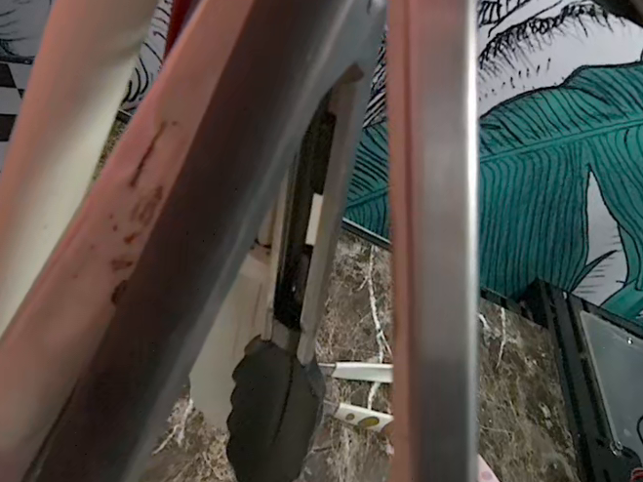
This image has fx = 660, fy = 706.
Could you check which is nearer to the camera, the surface at column 558, row 471 or the surface at column 133, row 392? The surface at column 133, row 392.
Could you check which is nearer to the camera, the surface at column 640, row 203 or the surface at column 306, row 94? The surface at column 306, row 94.
Could you check which is nearer to the camera, the surface at column 520, row 393 or the surface at column 408, row 334? The surface at column 408, row 334.
